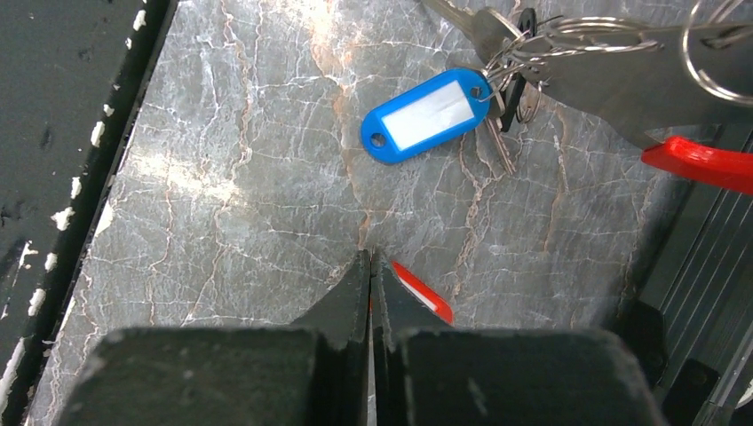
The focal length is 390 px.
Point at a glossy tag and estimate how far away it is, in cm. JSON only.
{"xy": [440, 110], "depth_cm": 14.1}
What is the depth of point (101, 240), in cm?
14.0
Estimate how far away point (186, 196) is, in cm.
14.2
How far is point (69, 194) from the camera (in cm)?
13.4
